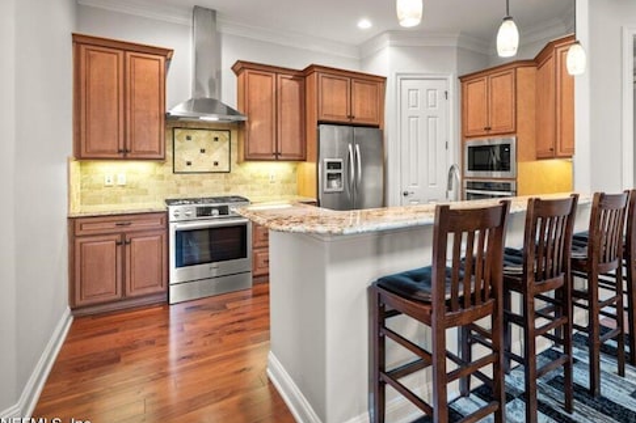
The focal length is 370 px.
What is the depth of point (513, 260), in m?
2.000
